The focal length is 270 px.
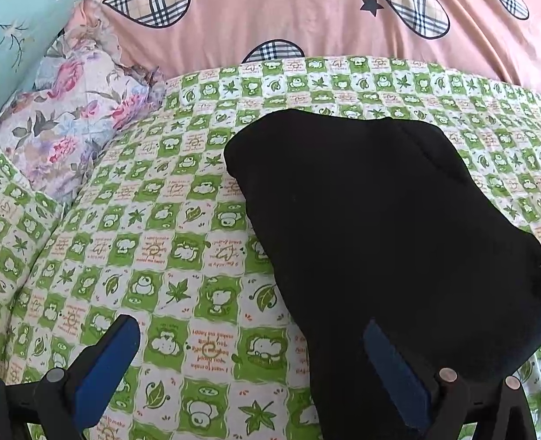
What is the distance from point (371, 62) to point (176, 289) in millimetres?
487

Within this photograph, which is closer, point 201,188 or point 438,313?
point 438,313

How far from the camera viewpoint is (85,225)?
306 mm

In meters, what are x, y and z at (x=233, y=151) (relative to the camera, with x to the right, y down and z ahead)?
(-0.039, -0.074, 0.282)

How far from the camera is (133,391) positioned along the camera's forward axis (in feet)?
0.543

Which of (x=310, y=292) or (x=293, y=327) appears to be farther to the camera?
(x=293, y=327)

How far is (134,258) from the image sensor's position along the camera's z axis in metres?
0.259

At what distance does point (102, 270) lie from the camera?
0.827 feet

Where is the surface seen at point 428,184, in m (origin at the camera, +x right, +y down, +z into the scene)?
(0.132, -0.031, 0.196)

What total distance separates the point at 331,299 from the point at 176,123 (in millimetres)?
382

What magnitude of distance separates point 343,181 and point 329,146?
0.042 metres

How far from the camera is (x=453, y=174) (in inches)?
7.98

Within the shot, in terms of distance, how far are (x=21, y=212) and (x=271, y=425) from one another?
0.409 meters

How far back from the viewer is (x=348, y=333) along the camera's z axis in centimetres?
14.2

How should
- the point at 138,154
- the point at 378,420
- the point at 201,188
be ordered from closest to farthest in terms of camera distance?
1. the point at 378,420
2. the point at 201,188
3. the point at 138,154

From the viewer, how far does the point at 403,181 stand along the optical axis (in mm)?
199

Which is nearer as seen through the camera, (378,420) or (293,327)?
(378,420)

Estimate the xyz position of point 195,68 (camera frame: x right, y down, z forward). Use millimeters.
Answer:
(-148, -317, 483)

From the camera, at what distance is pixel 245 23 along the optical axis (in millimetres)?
407

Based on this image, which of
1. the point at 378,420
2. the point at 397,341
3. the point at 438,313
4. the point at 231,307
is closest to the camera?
the point at 397,341

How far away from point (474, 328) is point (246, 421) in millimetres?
165

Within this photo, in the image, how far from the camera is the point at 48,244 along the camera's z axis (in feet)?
0.963

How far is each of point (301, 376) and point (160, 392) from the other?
0.365ft
